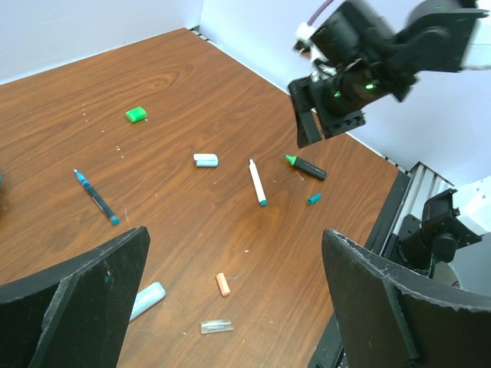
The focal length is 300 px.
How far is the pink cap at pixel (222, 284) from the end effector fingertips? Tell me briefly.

304 mm.

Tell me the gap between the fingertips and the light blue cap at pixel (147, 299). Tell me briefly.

Estimated at 292 mm.

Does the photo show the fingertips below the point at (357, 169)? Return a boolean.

True.

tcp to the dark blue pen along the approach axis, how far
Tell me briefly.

Close to 212 mm.

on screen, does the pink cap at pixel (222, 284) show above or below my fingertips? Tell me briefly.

In the 2D image, the pink cap at pixel (222, 284) is below the fingertips.

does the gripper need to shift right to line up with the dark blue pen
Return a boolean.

false

